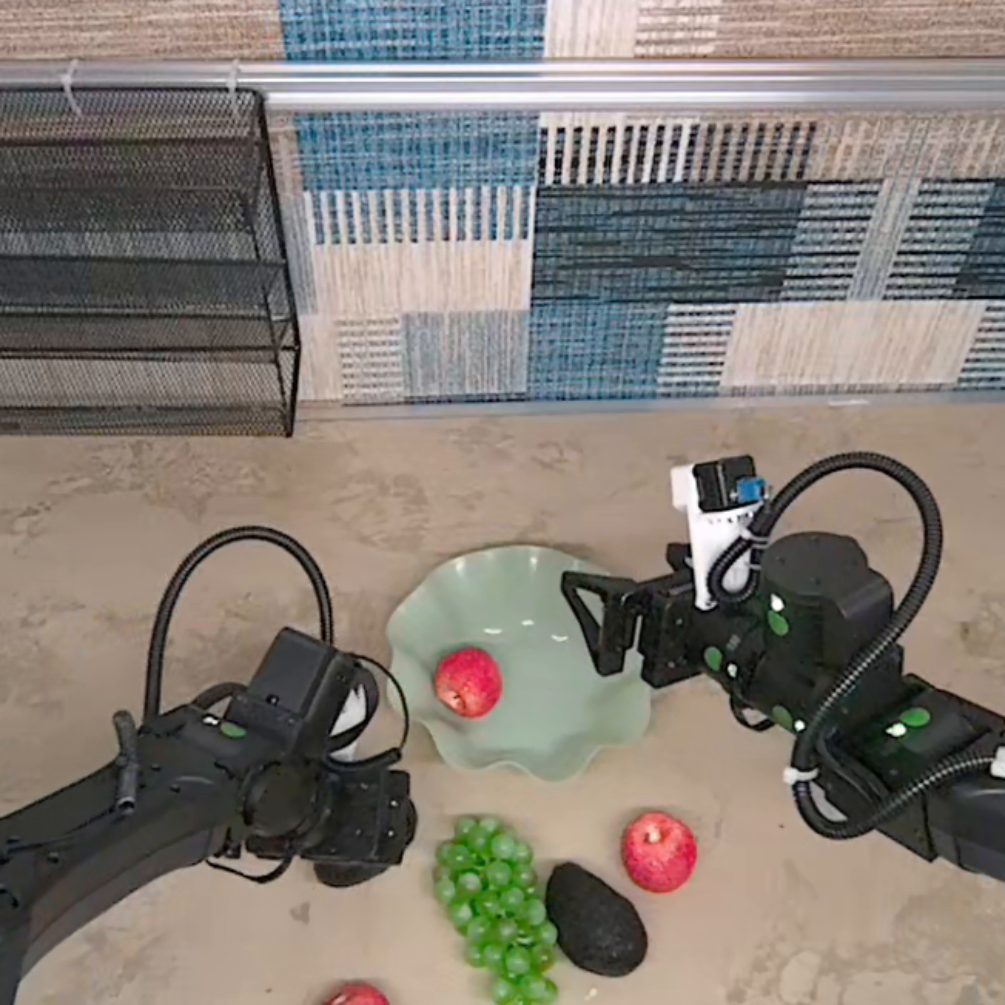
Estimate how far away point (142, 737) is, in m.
0.639
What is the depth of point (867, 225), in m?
1.119
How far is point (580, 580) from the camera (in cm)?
78.0
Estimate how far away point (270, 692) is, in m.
0.730
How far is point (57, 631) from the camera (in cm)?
106.8
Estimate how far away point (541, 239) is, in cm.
112.1
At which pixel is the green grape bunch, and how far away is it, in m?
(489, 887), 0.868 m
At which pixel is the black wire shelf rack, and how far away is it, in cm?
(56, 261), 112.5 cm
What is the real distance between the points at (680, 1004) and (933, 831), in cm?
32.7
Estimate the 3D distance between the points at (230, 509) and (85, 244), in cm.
28.7
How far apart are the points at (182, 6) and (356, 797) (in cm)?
62.8
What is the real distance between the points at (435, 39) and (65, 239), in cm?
40.5
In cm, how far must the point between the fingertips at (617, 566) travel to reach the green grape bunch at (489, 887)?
25.8
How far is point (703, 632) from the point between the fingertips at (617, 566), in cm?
11.4
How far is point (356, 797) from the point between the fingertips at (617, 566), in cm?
24.4
